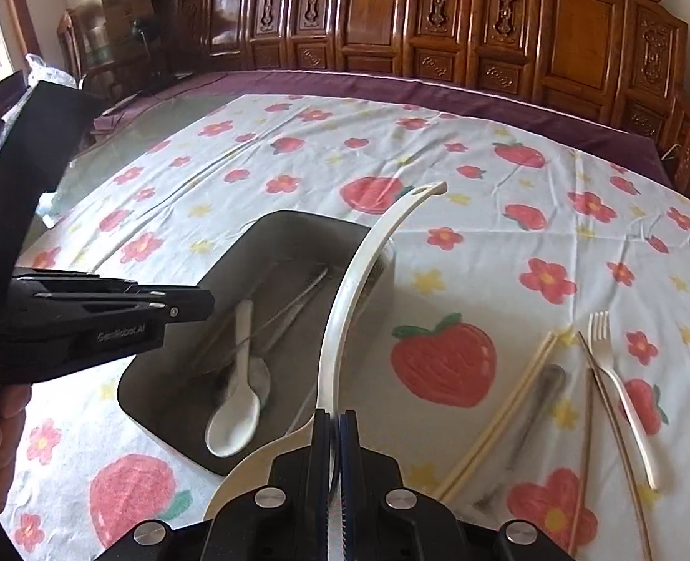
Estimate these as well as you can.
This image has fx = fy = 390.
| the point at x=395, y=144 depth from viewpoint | 20.5 inches |
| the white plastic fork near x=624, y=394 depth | 8.9 inches |
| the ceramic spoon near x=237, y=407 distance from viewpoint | 9.0 inches |
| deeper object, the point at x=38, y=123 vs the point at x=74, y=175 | the point at x=74, y=175 |
